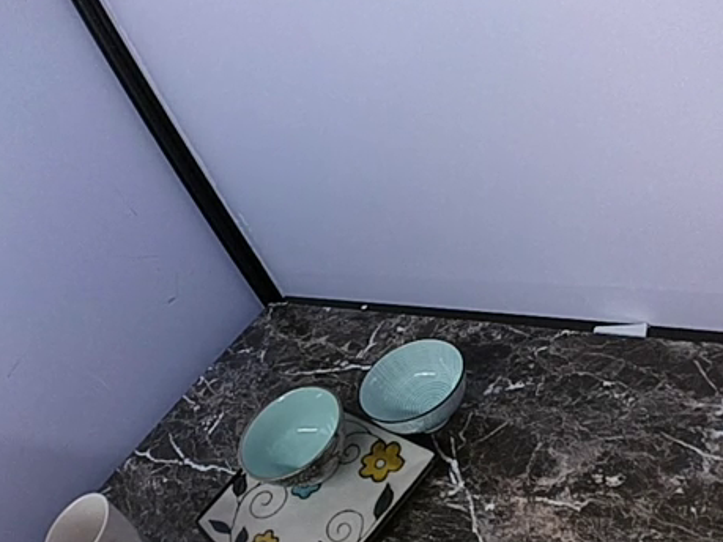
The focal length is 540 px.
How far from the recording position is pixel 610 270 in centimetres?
51.8

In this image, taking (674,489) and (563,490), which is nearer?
(674,489)

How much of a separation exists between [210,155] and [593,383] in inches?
25.52

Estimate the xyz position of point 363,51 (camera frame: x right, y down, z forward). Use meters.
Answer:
(0.001, -0.230, 0.535)

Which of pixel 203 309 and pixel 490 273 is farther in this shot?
pixel 203 309

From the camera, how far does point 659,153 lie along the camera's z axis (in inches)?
16.16

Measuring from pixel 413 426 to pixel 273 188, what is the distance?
17.31 inches

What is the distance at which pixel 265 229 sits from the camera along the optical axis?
2.862 feet

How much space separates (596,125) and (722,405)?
0.27m

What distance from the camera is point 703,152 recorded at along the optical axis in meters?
0.38

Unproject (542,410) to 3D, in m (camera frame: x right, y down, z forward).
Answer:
(0.174, 0.132, 0.486)

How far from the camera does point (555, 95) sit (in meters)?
0.44

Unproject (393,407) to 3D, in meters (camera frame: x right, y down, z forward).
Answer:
(0.032, 0.137, 0.533)

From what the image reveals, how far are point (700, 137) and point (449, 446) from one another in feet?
1.20

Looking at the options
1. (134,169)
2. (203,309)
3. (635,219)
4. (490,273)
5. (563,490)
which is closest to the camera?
(563,490)

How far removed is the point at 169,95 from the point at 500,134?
1.780 feet

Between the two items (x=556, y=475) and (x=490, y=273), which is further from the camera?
(x=490, y=273)

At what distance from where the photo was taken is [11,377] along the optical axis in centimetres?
66.9

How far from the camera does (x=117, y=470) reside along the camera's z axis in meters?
0.78

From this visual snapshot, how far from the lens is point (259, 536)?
0.49 metres

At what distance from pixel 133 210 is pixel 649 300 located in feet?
2.44

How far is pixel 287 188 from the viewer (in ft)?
2.50

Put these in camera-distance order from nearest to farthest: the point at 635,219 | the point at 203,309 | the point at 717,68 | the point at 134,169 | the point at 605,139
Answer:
the point at 717,68 < the point at 605,139 < the point at 635,219 < the point at 134,169 < the point at 203,309
